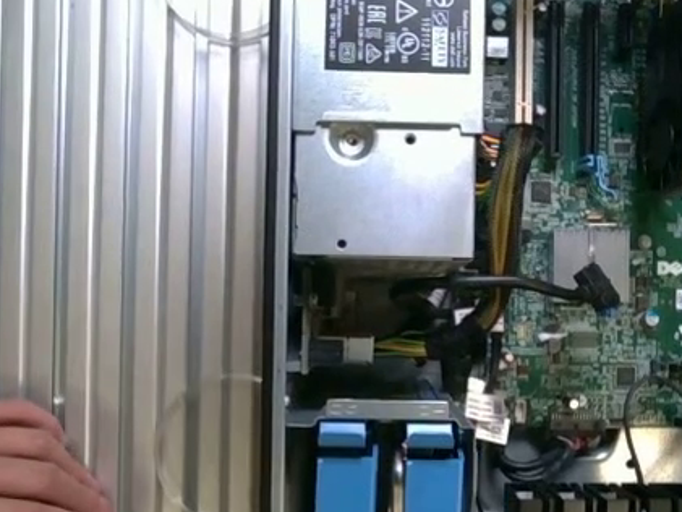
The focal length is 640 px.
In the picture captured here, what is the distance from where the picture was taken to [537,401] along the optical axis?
0.356 metres

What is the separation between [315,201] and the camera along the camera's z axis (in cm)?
22.5

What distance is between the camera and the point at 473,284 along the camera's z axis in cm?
28.1

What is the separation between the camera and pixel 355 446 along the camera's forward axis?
0.226 m

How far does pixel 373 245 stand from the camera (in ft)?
0.728

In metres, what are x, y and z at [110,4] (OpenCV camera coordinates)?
(-0.140, -0.154, 0.418)

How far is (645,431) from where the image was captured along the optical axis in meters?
0.365

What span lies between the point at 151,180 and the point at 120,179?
1.9 cm

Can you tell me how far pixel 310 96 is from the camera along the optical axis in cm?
22.6

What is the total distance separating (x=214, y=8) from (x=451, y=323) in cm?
24.7

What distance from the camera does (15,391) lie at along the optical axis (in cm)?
40.1

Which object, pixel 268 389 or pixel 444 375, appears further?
pixel 444 375

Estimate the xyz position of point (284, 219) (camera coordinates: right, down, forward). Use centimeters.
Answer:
(-1.9, -1.2, 22.0)

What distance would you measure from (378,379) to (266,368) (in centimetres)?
8.7

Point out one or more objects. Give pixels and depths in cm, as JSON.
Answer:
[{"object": "ribbed grey panel", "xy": [128, 238], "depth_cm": 40.5}, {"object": "disk", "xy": [433, 482], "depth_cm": 22.3}, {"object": "grey power supply box", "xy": [378, 175], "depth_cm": 22.4}]

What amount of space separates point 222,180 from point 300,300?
0.588 ft

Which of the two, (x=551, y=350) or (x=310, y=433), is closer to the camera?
(x=310, y=433)

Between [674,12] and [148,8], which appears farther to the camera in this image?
[148,8]
